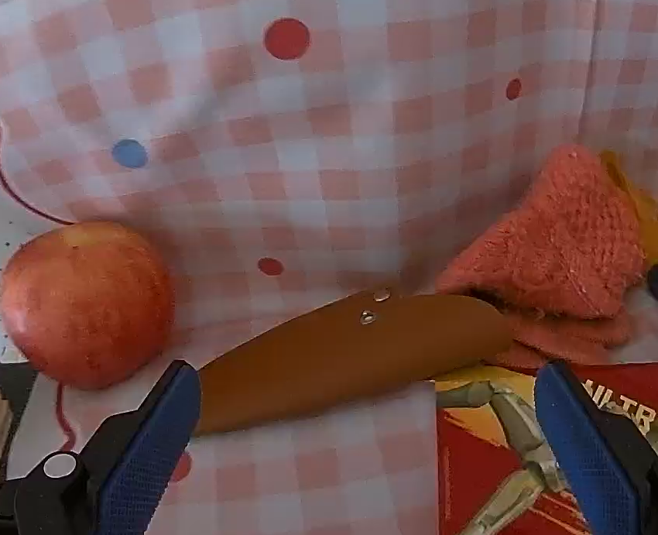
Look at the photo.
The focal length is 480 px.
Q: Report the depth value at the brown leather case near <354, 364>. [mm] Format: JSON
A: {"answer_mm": 176}
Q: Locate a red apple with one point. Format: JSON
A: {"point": [88, 306]}
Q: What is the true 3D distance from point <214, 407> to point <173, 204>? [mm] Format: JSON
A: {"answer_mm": 86}
